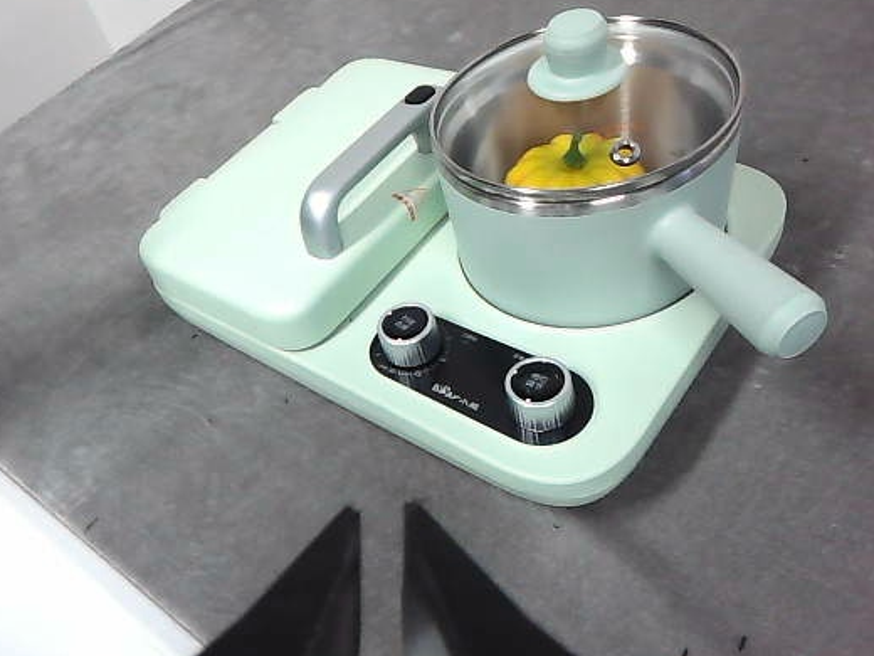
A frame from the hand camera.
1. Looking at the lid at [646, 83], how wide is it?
3.8 in
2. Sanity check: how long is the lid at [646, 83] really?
6.0 in
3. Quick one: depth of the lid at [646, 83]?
15.8 in
